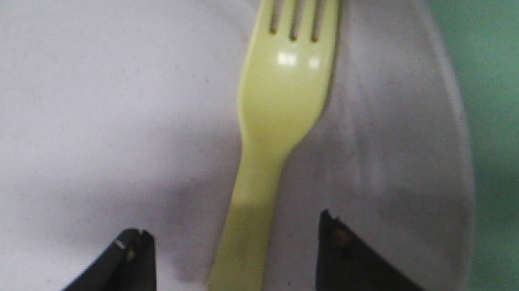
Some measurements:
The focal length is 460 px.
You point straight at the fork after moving fifteen millimetres right and forty-six millimetres up.
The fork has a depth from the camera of one hundred twenty-eight millimetres.
